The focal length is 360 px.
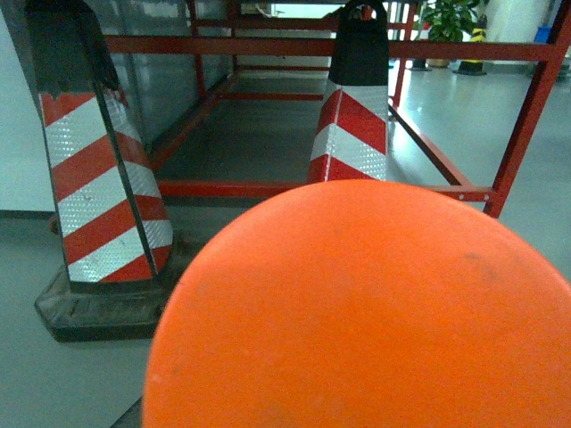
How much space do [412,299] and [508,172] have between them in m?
1.216

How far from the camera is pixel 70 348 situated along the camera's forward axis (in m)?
0.770

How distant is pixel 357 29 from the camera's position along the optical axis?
66.1 cm

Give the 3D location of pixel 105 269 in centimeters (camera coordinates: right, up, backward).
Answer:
(-40.8, -10.5, -78.3)

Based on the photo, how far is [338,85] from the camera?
689 millimetres

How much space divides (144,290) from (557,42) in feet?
3.817

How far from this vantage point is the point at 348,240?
0.078 metres

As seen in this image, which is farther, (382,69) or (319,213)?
(382,69)

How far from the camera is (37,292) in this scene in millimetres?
910

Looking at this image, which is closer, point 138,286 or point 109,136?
point 109,136

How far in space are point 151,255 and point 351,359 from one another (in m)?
0.805

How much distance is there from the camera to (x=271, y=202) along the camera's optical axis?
0.306 feet

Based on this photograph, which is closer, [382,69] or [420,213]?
[420,213]

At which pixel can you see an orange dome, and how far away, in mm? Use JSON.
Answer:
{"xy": [366, 312], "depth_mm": 67}

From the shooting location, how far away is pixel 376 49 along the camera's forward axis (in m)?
0.664

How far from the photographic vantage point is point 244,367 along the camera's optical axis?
0.066 meters

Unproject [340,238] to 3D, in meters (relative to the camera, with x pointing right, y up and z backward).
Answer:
(0.010, -0.004, -0.078)

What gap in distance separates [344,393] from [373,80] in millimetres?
709
